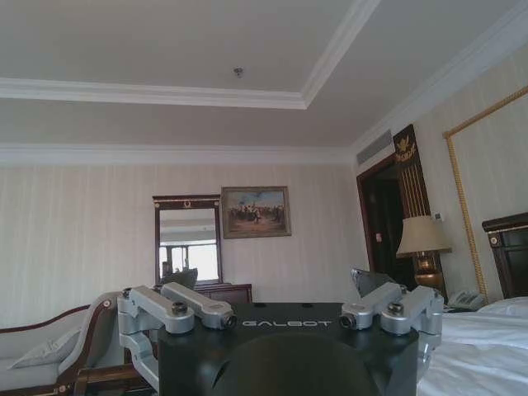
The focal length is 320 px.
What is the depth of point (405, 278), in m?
3.690
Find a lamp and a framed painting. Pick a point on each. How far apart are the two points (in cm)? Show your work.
Lamp: pixel (422, 238), depth ≈ 260.3 cm
Framed painting: pixel (255, 210), depth ≈ 377.4 cm
Difference across the image ≈ 138.2 cm
Depth difference = 377.4 - 260.3 = 117.1 cm
Straight-line distance = sqrt(difference across the image^2 + depth difference^2) = sqrt(138.2^2 + 117.1^2) = 181.1 cm
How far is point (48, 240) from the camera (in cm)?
321.3
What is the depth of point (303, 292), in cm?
366.9
